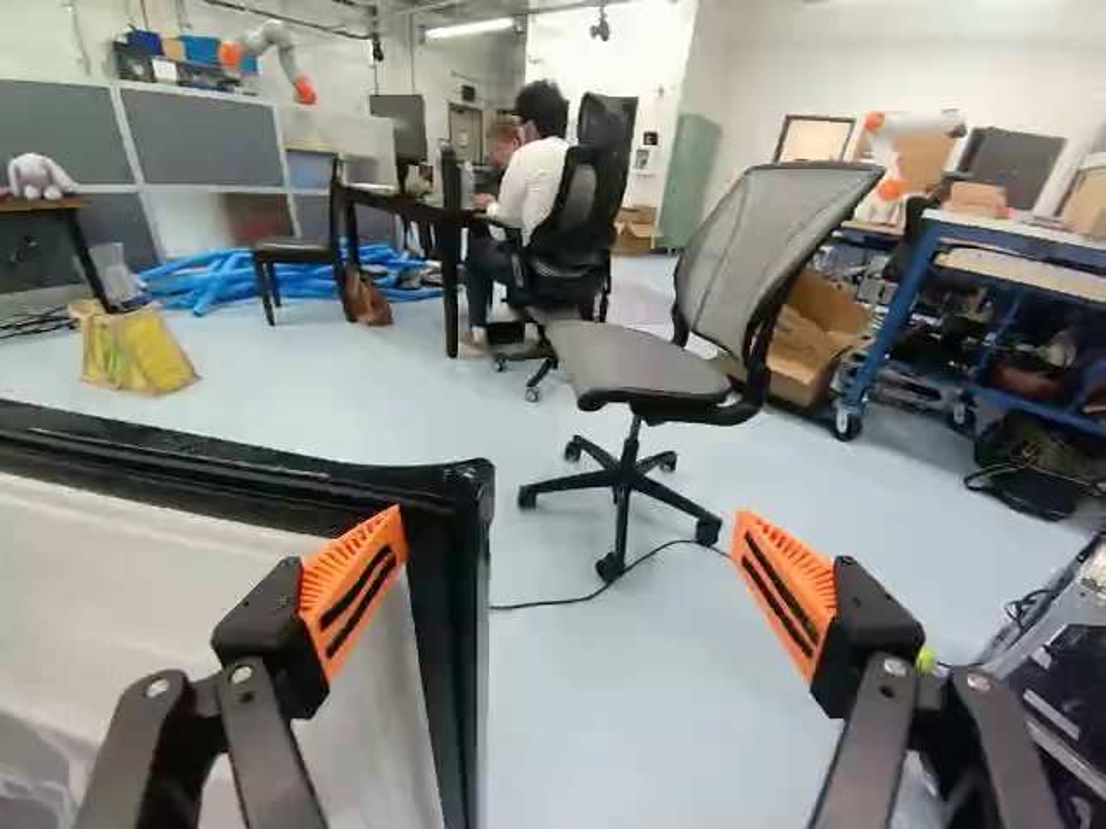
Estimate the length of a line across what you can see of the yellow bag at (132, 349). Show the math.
Real span ≈ 36.2 cm
Opposite edges: (129, 392), (137, 307)
Apparent span = sqrt((137 - 129)^2 + (392 - 307)^2) = 85 px
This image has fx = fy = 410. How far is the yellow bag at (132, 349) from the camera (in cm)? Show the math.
Distance = focal length * real span / apparent span = 410 * 36.2 / 85 = 174.6 cm
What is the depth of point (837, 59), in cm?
521.0
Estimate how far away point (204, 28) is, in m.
5.227
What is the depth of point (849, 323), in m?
2.142
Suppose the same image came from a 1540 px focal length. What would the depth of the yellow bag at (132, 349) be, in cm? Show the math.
Distance = focal length * real span / apparent span = 1540 * 36.2 / 85 = 655.9 cm
